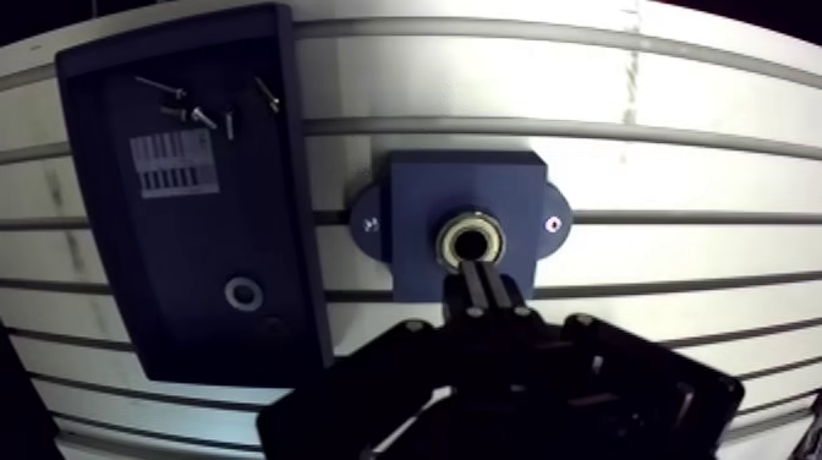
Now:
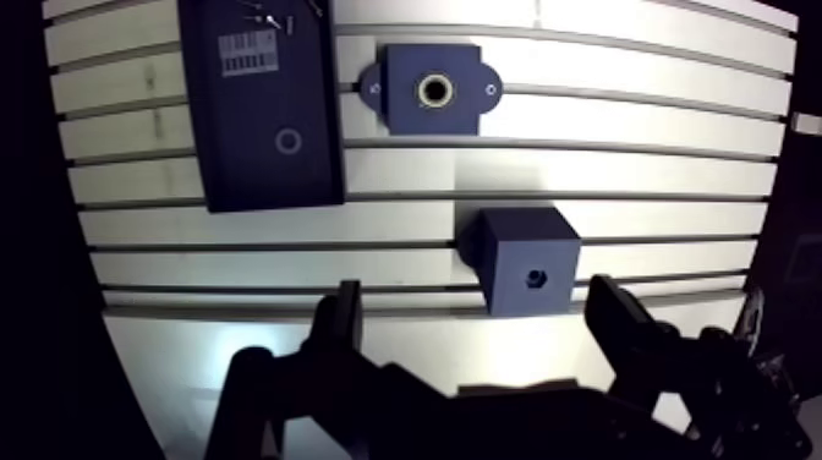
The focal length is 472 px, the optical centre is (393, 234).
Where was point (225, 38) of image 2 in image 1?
[140, 141]
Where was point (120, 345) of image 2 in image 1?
out of view
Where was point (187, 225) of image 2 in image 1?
[131, 371]
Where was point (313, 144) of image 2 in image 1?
[279, 302]
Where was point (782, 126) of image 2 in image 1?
out of view
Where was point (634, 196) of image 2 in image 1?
[716, 337]
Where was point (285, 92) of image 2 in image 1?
[233, 225]
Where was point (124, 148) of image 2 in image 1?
[41, 275]
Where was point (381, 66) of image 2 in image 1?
[380, 191]
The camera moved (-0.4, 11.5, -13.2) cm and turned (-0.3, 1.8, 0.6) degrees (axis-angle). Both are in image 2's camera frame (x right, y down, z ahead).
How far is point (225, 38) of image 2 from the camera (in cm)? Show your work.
Match in image 1: (140, 141)
Lens distortion: too large to triangulate
Depth by eye ≈ 35.3 cm
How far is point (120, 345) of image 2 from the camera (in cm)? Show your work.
Match in image 1: out of view, so can't triangulate
Depth by eye ≈ 48.5 cm
